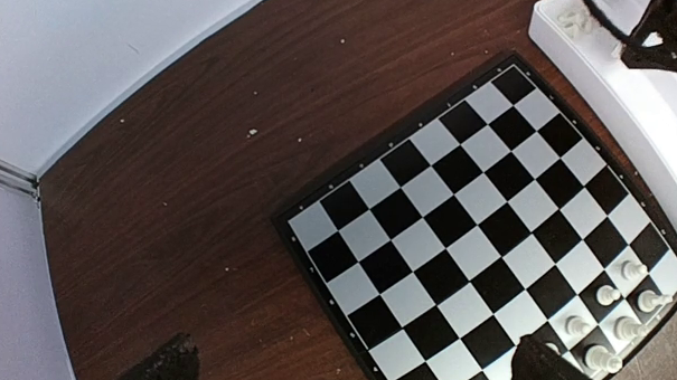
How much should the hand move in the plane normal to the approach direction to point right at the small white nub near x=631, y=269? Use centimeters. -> 22.3cm to the right, 8.9cm down
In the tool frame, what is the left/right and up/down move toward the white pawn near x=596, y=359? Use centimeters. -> 18.5cm to the right, 13.9cm down
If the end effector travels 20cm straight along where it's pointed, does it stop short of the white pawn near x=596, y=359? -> no
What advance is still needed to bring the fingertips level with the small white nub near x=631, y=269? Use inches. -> about 4.8in
